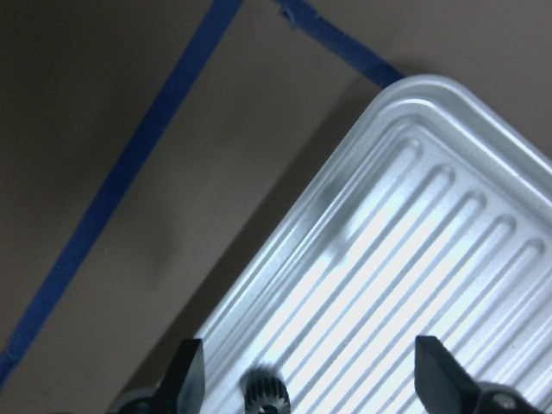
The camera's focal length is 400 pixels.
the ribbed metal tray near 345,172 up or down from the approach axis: up
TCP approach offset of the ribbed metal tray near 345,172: 2.7 cm
